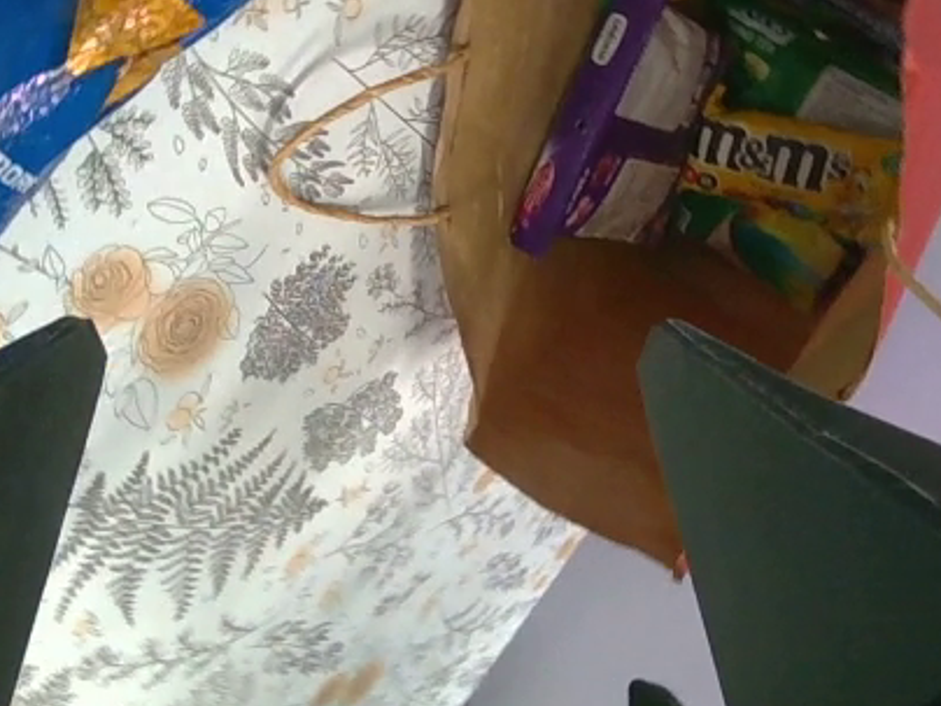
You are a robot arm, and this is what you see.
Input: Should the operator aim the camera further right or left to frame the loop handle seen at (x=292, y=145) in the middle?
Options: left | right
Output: left
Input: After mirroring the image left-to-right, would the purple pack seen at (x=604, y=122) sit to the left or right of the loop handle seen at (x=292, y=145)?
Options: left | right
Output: left
